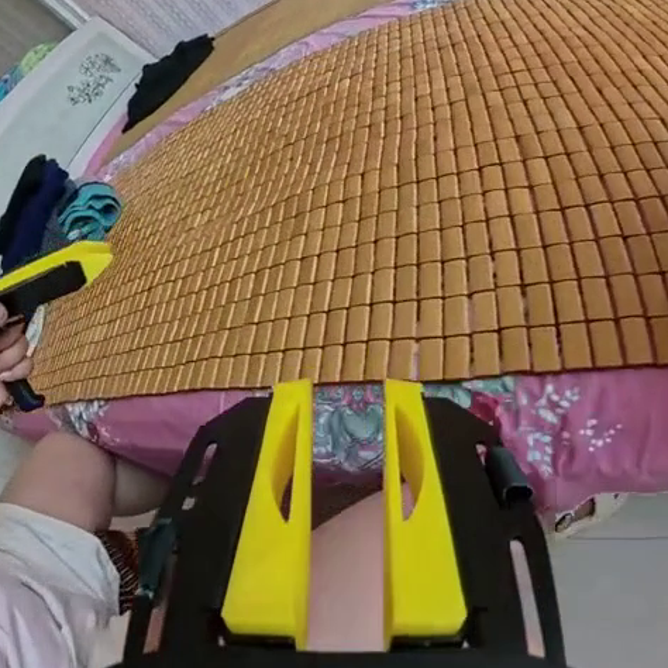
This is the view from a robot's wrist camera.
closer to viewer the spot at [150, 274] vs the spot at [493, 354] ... spot at [493, 354]
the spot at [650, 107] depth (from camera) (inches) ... 13
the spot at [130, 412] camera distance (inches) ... 21
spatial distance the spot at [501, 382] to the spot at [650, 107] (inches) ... 15
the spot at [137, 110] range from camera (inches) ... 58
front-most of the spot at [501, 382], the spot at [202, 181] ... spot at [501, 382]
